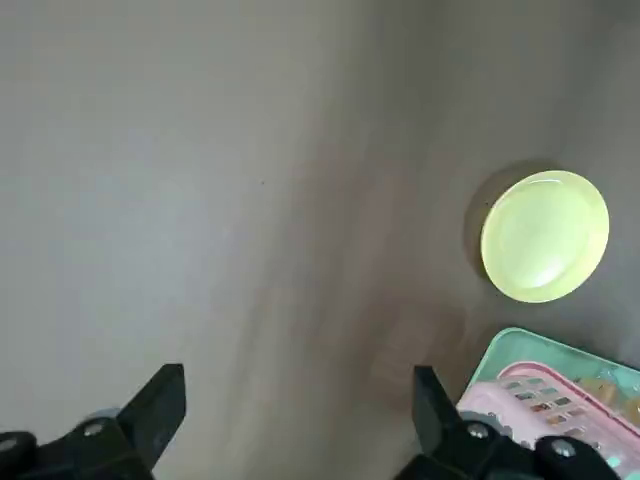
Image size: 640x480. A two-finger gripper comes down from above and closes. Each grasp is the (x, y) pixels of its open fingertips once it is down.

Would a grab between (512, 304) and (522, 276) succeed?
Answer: Yes

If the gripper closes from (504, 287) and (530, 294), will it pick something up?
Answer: No

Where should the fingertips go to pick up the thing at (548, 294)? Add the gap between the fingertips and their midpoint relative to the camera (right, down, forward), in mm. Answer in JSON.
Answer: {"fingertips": [[546, 270], [558, 303]], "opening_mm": 58, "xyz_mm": [337, 61, 562]}

